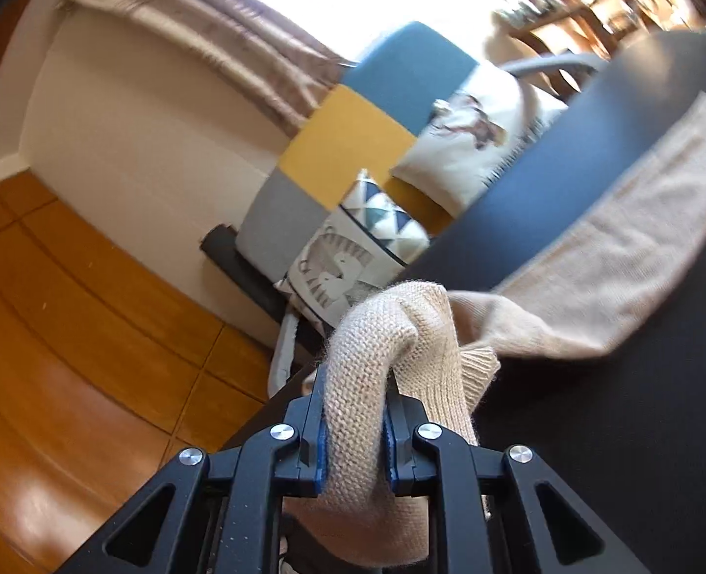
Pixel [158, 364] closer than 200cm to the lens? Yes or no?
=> Yes
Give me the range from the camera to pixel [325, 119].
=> About 90.4cm
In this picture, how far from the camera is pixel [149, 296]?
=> About 127.4cm
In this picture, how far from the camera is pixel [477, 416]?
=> About 22.7cm
